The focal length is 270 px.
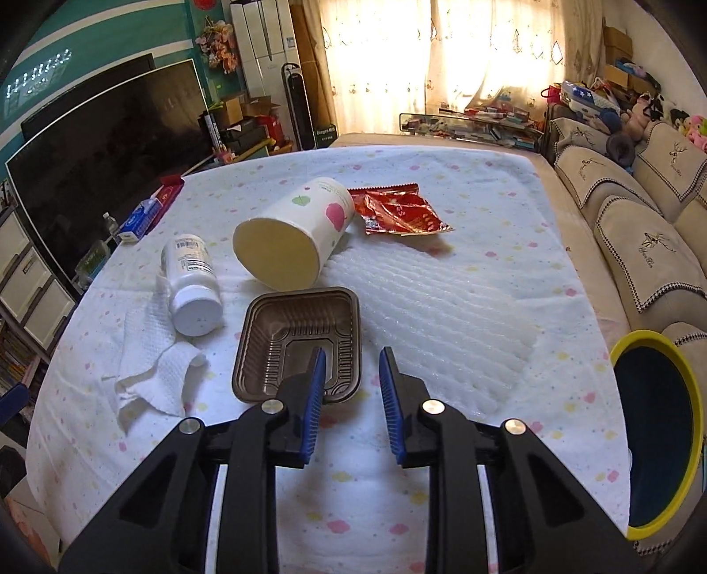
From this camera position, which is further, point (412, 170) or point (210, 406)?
point (412, 170)

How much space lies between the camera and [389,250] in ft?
0.64

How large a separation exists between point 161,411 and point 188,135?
2.15m

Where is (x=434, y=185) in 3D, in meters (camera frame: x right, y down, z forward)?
(0.095, -0.118, 0.285)

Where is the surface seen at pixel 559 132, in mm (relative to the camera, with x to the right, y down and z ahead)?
(1549, -1166, 1311)

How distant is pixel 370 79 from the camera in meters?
2.10

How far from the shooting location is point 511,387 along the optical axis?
0.443 feet

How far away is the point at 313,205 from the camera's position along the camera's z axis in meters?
0.18

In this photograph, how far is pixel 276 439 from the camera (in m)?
0.07

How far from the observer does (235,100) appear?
5.212 ft

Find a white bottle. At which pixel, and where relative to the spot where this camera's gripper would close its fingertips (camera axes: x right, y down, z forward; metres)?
(191, 283), offset (-0.116, -0.041, 0.044)

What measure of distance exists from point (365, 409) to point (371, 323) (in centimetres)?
5.1

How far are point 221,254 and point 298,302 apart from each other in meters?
0.14

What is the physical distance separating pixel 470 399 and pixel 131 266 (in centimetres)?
40.9

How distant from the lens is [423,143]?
194.8 cm

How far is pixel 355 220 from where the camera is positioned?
256 millimetres

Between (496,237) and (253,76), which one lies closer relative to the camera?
(496,237)

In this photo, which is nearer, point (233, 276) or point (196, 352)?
point (196, 352)
